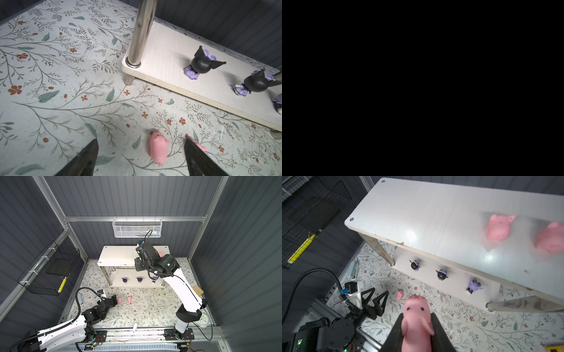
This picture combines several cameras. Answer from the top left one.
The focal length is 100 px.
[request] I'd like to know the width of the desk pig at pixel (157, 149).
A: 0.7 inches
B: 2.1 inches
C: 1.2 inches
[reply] C: 1.2 inches
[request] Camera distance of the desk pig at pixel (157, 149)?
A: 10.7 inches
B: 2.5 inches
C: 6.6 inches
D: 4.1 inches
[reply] C: 6.6 inches
